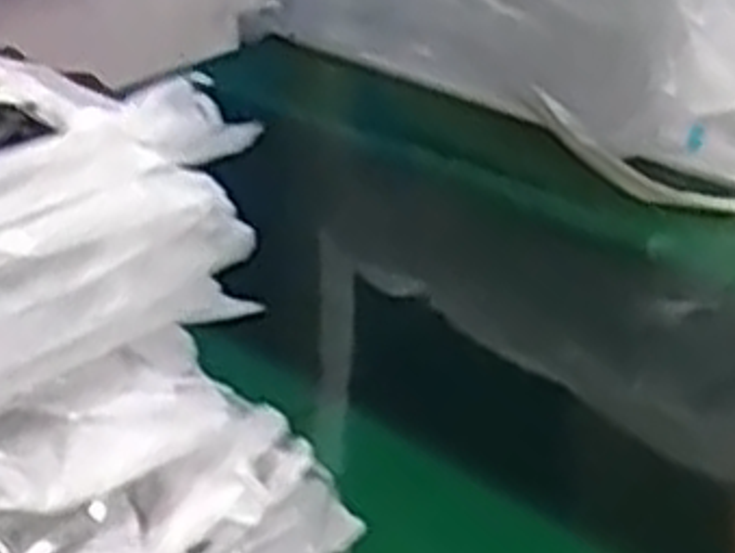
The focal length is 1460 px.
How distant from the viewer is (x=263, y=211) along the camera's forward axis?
0.994 metres

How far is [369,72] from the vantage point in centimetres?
100.2

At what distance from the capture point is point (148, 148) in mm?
414

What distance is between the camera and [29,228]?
398mm

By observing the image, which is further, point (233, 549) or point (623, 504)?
point (623, 504)

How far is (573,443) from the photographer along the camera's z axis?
51.24 inches

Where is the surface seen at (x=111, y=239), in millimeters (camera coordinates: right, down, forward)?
(-73, -11, 416)

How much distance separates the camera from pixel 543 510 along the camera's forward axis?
4.305ft

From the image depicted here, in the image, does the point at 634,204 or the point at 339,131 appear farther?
the point at 339,131

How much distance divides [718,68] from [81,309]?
45.5 cm

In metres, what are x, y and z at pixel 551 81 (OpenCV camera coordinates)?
(0.103, -0.109, 0.815)

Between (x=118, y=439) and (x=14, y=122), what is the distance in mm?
97

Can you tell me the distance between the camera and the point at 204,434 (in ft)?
1.456

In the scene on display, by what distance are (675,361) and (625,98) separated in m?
0.201

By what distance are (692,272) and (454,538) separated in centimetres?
50.8

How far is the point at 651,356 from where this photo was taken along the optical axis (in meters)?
0.888

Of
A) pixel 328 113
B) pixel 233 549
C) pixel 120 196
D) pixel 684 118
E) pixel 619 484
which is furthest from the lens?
pixel 619 484

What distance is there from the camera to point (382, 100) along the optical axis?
999 mm

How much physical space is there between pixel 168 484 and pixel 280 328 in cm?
63.4

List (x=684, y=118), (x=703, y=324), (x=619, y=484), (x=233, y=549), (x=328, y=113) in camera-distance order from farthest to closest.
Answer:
(x=619, y=484), (x=328, y=113), (x=703, y=324), (x=684, y=118), (x=233, y=549)

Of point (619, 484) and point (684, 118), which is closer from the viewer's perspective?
point (684, 118)

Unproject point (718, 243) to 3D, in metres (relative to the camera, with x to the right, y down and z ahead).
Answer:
(0.203, -0.019, 0.850)

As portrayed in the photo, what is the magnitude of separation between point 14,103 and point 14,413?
0.092 metres
